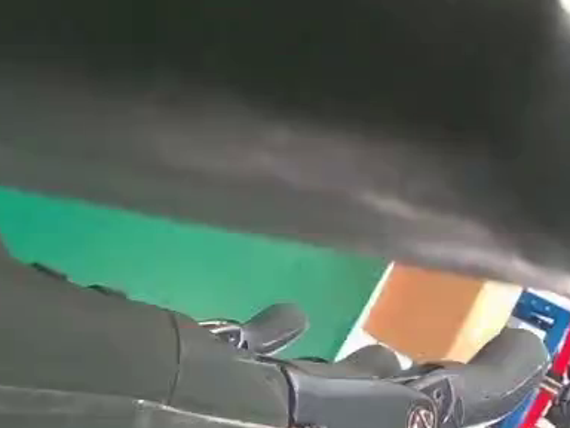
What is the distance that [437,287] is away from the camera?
82.4 centimetres

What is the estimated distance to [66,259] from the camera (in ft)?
1.341

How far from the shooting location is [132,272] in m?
0.458

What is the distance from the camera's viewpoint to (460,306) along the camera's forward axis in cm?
80.5

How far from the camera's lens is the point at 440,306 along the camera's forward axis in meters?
0.817

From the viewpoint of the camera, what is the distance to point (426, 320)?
2.686 feet

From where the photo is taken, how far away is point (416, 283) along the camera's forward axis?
0.836m
